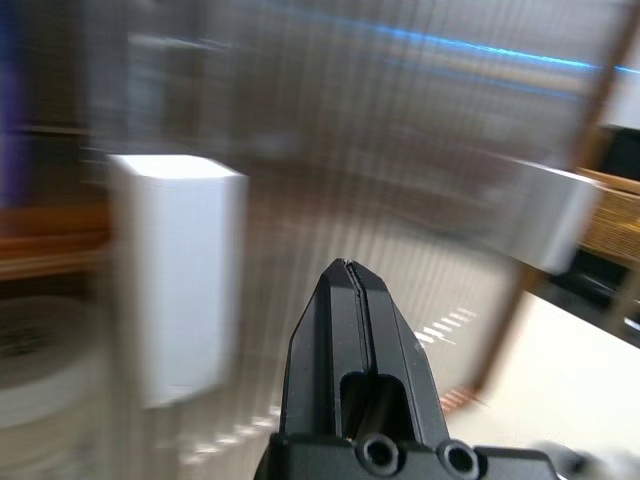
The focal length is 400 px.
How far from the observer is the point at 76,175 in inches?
3.90

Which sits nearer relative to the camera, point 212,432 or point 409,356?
point 409,356

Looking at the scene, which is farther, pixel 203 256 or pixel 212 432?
pixel 212 432

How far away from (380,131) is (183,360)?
10.3 cm

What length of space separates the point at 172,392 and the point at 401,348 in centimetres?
5.5

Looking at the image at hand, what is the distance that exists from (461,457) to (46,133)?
0.407ft

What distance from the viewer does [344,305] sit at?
0.083 metres

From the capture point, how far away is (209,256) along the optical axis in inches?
3.34

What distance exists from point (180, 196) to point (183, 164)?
0.44 inches

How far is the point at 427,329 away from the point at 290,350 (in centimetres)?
16.2

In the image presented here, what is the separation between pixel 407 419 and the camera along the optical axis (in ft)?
0.217

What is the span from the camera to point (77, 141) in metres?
0.104

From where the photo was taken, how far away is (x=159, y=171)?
0.262ft

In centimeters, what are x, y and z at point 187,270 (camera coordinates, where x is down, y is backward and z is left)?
(0.6, -8.3, 2.8)

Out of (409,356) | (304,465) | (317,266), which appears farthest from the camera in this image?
(317,266)

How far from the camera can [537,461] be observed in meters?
0.063

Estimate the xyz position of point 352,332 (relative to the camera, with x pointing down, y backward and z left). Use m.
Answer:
(0.018, -0.076, -0.006)

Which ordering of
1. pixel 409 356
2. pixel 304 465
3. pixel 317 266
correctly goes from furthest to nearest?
pixel 317 266
pixel 409 356
pixel 304 465

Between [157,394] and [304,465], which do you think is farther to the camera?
[157,394]

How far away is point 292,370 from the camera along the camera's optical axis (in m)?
0.074

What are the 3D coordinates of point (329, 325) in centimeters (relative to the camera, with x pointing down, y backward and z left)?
(1.6, -7.7, -0.2)

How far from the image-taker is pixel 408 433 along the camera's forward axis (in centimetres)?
6.6

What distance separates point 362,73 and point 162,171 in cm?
7.5
